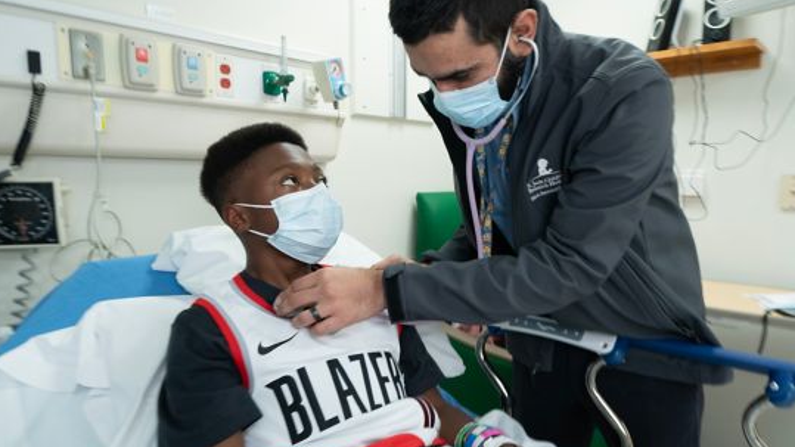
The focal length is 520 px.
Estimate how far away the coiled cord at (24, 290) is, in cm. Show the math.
Edges: (28, 250), (16, 328)
Real span ≈ 21.7 cm
Span in pixels = √((28 − 16)² + (328 − 250)²) = 79 px
Depth = focal length × real span / span in pixels = 520 × 21.7 / 79 = 142.8 cm
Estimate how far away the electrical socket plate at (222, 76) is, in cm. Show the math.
Edges: (225, 55), (223, 98)
Real span ≈ 14.9 cm
Span in pixels = √((225 − 223)² + (98 − 55)²) = 43 px
Depth = focal length × real span / span in pixels = 520 × 14.9 / 43 = 180.2 cm
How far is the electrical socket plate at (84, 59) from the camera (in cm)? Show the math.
Edges: (84, 30), (89, 81)
Real span ≈ 14.3 cm
Span in pixels = √((89 − 84)² + (81 − 30)²) = 51 px
Depth = focal length × real span / span in pixels = 520 × 14.3 / 51 = 145.8 cm
